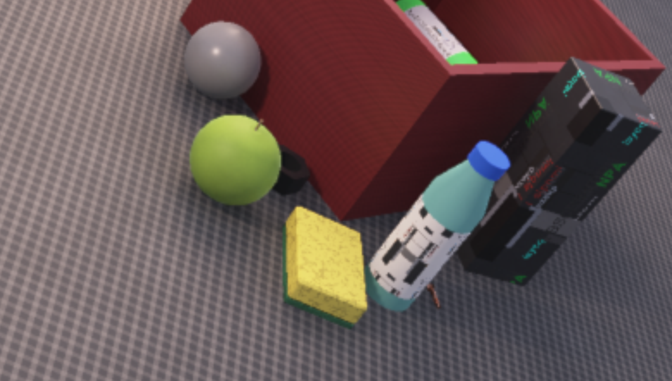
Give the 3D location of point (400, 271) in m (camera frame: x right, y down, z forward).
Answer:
(0.052, 0.065, 1.084)

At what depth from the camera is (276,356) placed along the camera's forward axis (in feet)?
3.227

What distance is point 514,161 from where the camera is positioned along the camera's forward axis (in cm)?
119.1

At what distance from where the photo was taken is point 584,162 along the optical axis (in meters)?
1.153

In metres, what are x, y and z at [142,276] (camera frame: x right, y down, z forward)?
(-0.139, 0.062, 0.968)

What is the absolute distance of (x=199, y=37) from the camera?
116.4cm

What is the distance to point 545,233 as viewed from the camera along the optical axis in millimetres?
1205

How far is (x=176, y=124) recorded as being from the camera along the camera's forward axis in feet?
3.724

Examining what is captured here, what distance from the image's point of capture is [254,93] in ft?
3.984

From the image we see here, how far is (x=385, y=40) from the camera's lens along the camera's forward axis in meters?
1.116

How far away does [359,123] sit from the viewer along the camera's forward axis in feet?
3.743
